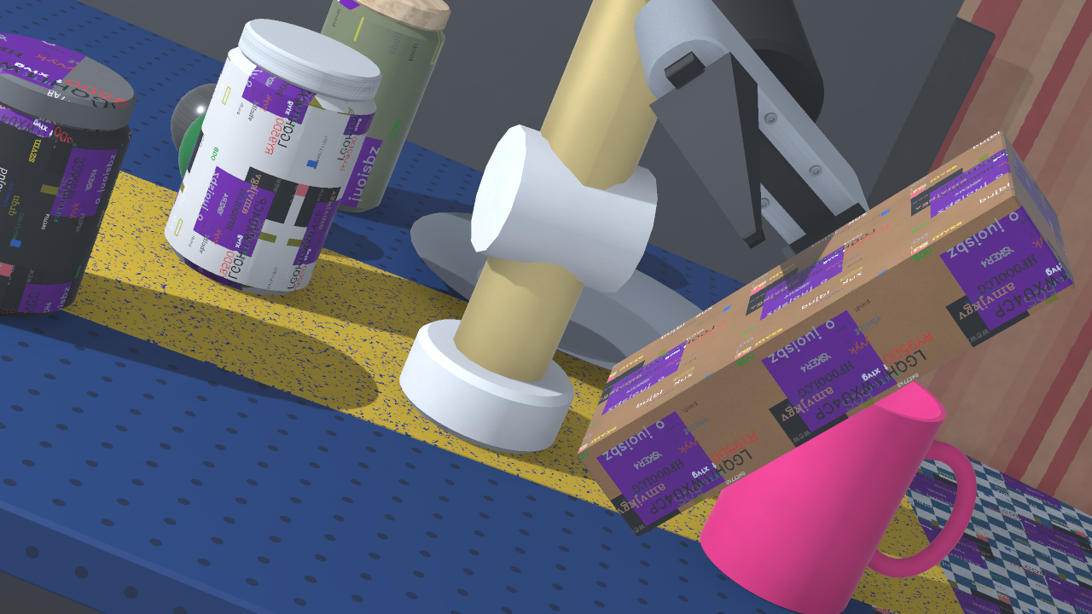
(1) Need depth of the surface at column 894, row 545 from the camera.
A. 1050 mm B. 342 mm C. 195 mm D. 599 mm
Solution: A.
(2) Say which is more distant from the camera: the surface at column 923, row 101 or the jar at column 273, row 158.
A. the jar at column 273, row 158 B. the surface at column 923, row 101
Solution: B.
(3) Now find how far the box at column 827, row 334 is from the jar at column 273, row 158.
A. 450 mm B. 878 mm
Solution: A.
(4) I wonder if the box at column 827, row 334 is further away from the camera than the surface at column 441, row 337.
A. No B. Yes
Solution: A.
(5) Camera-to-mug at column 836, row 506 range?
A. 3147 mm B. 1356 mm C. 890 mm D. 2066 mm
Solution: C.
